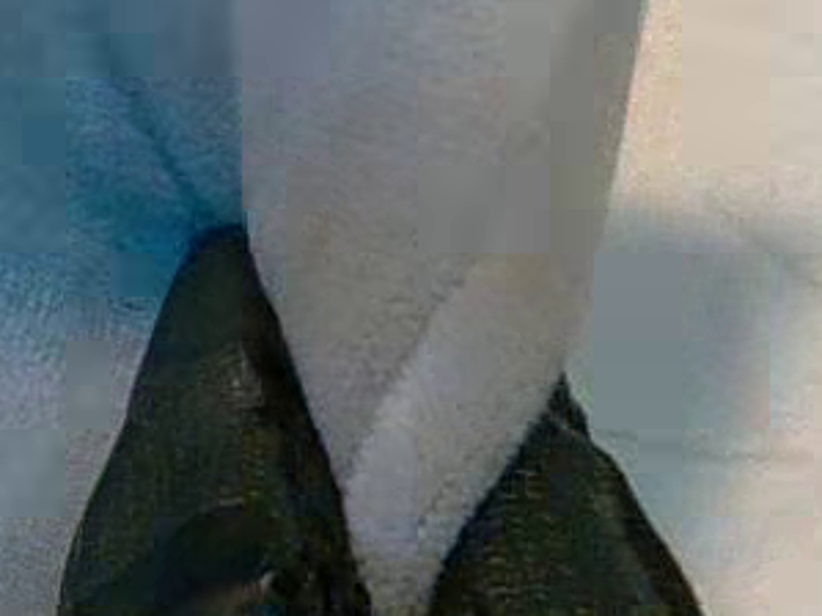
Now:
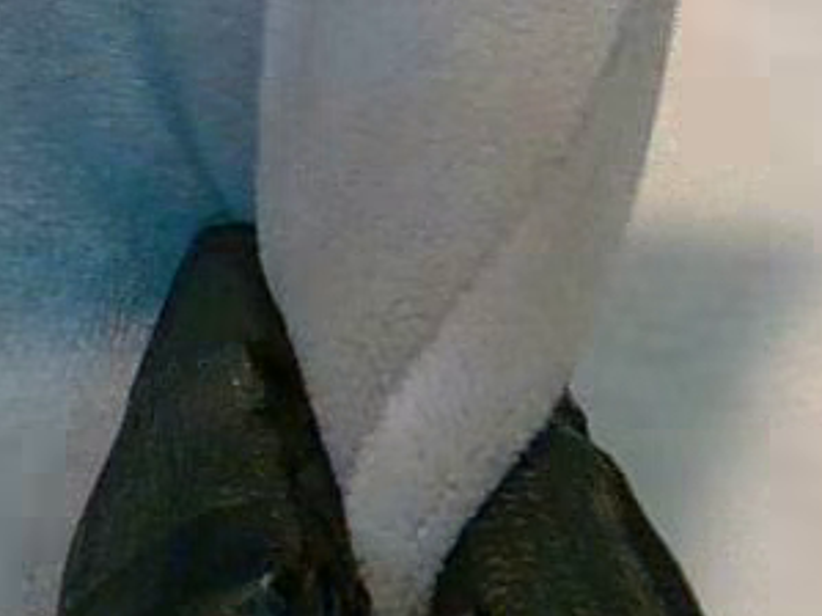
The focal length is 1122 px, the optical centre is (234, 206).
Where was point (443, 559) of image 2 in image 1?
on the gripper
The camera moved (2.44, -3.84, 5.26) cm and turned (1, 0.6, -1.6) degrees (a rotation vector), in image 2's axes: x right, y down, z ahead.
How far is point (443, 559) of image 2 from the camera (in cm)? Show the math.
Match in image 1: it moves with the camera, so can't triangulate
Depth: about 6.1 cm
